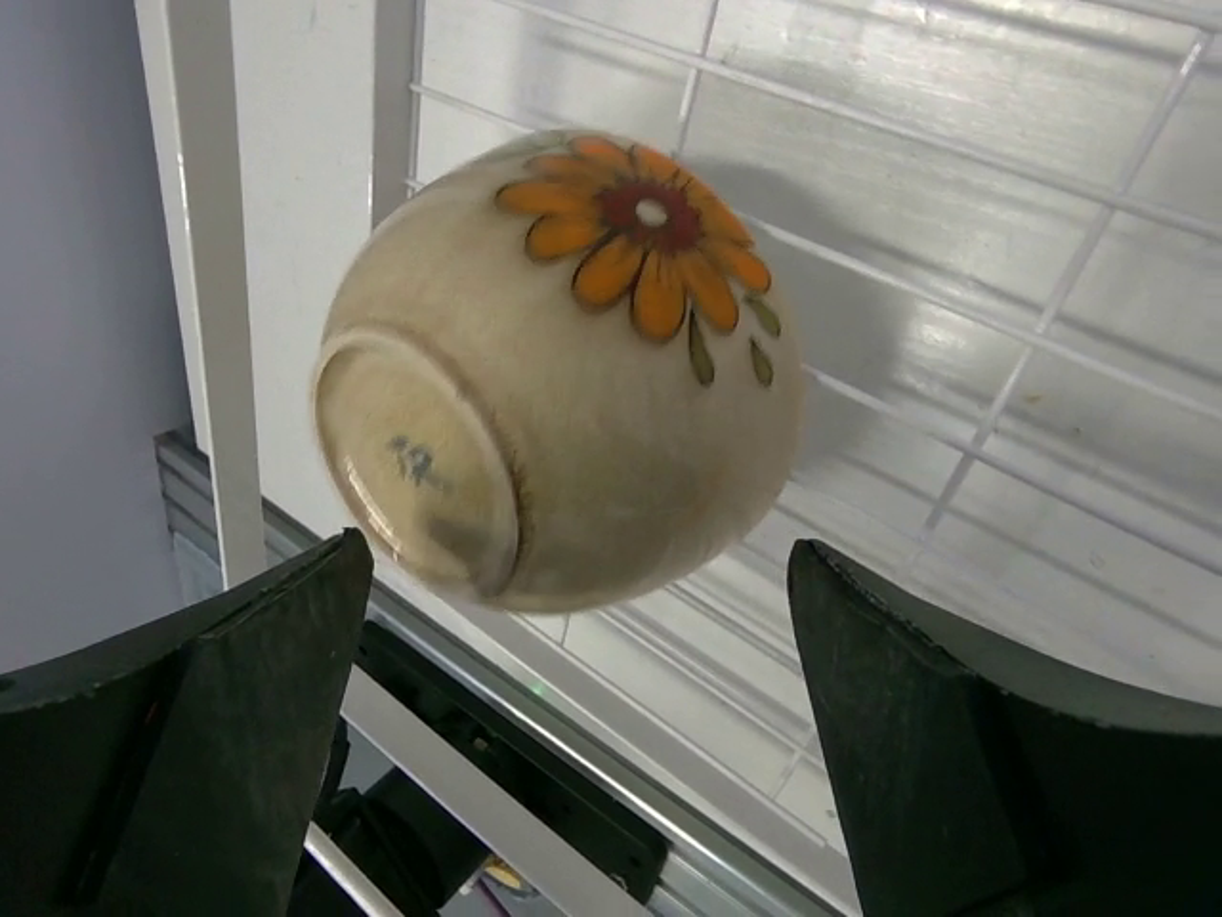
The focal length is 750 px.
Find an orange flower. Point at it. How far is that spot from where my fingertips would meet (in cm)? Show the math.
Where the fingertips would meet: pixel (578, 552), depth ≈ 14.9 cm
Orange flower: pixel (663, 247), depth ≈ 13.8 cm
Forward = object depth - fingertip depth = 13.8 - 14.9 = -1.1 cm
Right of the fingertips ≈ 1.6 cm
Down from the fingertips ≈ -5.8 cm
Straight-line distance = √(forward² + right² + down²) = √((-1.1)² + 1.6² + (-5.8)²) = 6.1 cm
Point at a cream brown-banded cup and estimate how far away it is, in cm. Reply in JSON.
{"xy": [558, 381], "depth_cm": 12.5}
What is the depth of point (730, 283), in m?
0.14
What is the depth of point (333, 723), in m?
0.13
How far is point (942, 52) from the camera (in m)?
0.17
